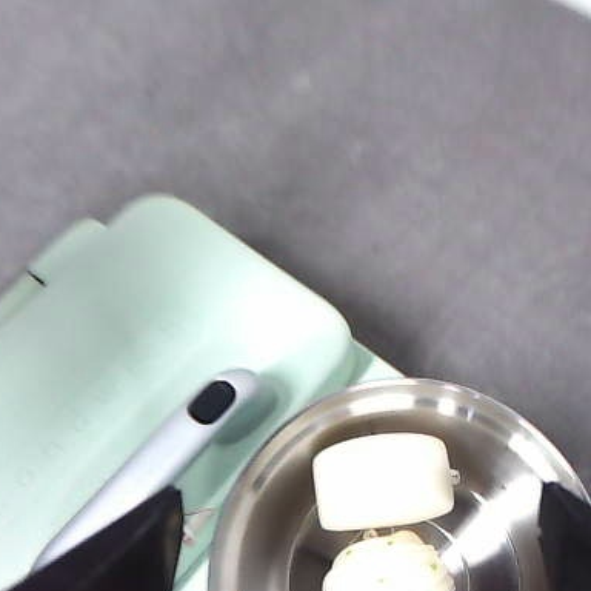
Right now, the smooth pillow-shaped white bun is 7.0 in from the gripper tips.
